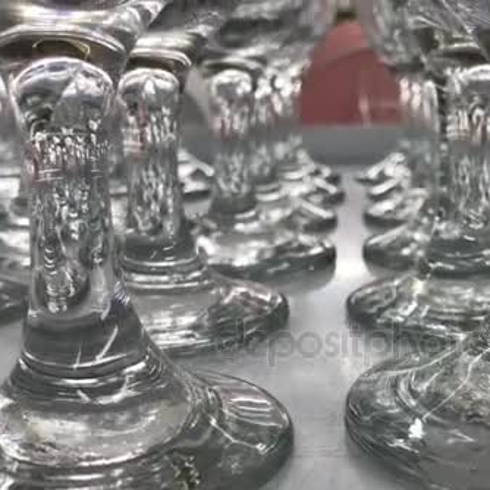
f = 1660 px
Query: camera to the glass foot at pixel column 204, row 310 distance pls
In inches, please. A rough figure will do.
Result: 16 inches
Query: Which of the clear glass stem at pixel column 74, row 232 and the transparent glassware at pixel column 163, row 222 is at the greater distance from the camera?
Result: the transparent glassware
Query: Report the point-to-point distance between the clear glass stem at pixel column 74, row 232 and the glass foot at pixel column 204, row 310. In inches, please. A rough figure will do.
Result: 3 inches
